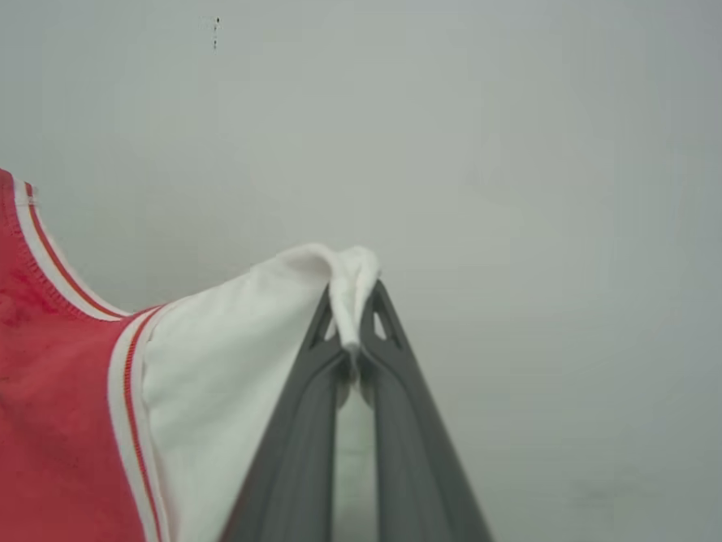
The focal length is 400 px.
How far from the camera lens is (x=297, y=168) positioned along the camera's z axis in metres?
0.486

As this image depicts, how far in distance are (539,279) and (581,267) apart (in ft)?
0.143

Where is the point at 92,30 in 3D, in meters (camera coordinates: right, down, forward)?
(-0.359, -0.321, 0.502)

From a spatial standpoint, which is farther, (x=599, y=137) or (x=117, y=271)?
(x=117, y=271)

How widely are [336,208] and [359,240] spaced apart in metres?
0.048

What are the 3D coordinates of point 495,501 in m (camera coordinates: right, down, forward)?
(0.189, 0.324, 0.556)

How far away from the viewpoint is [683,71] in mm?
334

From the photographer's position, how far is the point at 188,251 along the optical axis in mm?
565

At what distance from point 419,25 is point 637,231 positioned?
0.306 meters

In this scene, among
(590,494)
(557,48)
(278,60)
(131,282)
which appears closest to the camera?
(557,48)

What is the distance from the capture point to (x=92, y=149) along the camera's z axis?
55.7cm

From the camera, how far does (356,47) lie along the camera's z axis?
42.7cm

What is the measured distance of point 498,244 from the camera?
450mm

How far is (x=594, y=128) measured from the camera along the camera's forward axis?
0.386 metres

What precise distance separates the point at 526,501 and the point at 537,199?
0.412 metres

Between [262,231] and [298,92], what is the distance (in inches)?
7.04

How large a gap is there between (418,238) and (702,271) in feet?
0.957

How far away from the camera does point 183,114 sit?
0.504 meters

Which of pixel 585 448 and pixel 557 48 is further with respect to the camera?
pixel 585 448

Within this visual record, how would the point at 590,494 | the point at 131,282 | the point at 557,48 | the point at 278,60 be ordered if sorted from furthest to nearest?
the point at 131,282, the point at 590,494, the point at 278,60, the point at 557,48

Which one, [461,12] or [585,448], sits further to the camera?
[585,448]

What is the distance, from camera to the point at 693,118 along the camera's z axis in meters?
0.342

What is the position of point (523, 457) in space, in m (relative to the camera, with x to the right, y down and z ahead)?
(0.213, 0.244, 0.523)
